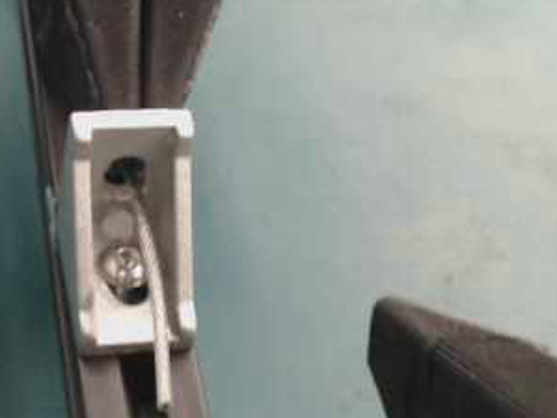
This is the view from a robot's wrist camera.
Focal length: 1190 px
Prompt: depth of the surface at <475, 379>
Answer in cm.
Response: About 12.5 cm from the camera.

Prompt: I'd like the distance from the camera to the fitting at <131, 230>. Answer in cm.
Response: Roughly 19.4 cm.

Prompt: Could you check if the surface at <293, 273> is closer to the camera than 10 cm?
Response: No.

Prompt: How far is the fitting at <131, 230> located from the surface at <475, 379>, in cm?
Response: Best guess: 8.3 cm.

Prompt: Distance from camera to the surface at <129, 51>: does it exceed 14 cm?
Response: Yes.

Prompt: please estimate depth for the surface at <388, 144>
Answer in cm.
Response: It's roughly 28.1 cm from the lens.

